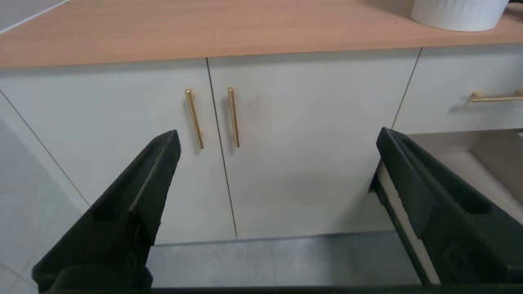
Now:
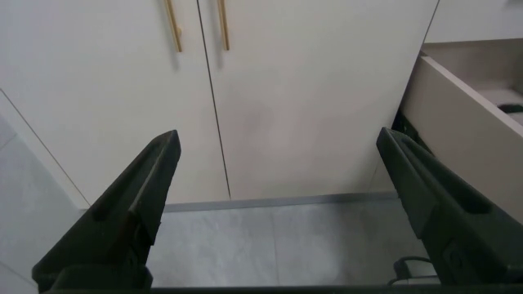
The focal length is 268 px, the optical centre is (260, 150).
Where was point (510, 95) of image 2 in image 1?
[468, 157]
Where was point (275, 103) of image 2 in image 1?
[275, 174]
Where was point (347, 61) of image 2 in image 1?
[331, 147]
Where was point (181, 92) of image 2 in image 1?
[200, 169]
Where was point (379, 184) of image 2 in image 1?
[363, 226]
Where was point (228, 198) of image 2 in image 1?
[234, 237]
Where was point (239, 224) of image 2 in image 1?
[244, 257]
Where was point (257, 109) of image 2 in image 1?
[260, 178]
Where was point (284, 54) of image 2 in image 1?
[282, 144]
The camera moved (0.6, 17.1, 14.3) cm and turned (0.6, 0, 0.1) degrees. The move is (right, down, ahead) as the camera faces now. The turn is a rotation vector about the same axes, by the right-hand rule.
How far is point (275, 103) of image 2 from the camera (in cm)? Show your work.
Match in image 1: (275, 174)
Lens distortion: small
With the camera's turn undone = (275, 174) rotated by (-0.6, 0, -0.1) degrees = (275, 177)
Disparity in y = 177 - 103 = 74 px
Pixels from centre = 177 - 150 = 27 px
Depth = (focal length * move down - pixels from centre * move ahead) / disparity = (268 * 17.1 - 27 * 14.3) / 74 = (4582.8 - 386.1) / 74 = 4196.7 / 74 = 56.7 cm
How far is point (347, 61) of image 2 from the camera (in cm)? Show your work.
Match in image 1: (331, 147)
Lens distortion: small
With the camera's turn undone = (331, 147) rotated by (-0.6, 0, -0.1) degrees = (331, 150)
Disparity in y = 150 - 61 = 89 px
Pixels from centre = 150 - 150 = 0 px
Depth = (focal length * move down - pixels from centre * move ahead) / disparity = (268 * 17.1 - 0 * 14.3) / 89 = (4582.8 - 0) / 89 = 4582.8 / 89 = 51.5 cm
